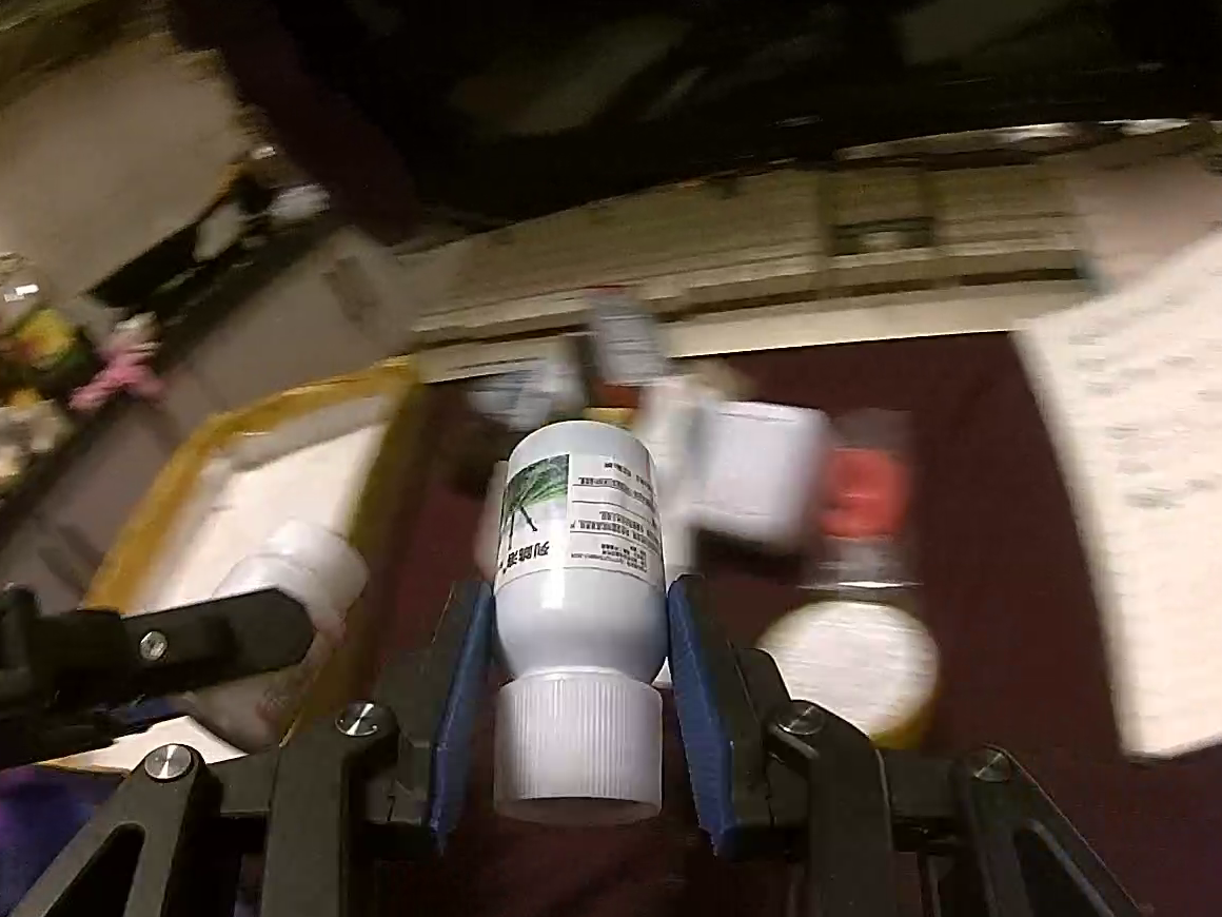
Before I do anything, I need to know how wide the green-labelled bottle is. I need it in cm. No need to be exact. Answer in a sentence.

That'd be about 3 centimeters.

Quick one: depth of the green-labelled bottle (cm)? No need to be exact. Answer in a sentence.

Its depth is about 12 centimeters.

